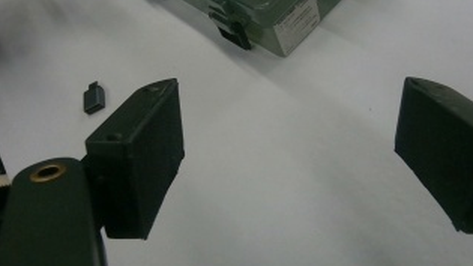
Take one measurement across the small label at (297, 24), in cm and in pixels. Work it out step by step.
Physical size ≈ 3.4 cm
Edge pixels: (279, 42), (317, 5)
Size in pixels = √((317 - 279)² + (42 - 5)²) = 53 px
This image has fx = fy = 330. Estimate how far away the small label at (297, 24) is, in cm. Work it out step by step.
Distance from the camera = focal length · physical size / size in pixels = 330 · 3.4 / 53 = 21.2 cm
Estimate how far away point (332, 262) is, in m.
0.14
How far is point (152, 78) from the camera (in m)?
0.24
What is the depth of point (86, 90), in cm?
24.3
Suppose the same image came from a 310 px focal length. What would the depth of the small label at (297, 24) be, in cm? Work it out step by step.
Distance from the camera = focal length · physical size / size in pixels = 310 · 3.4 / 53 = 19.9 cm
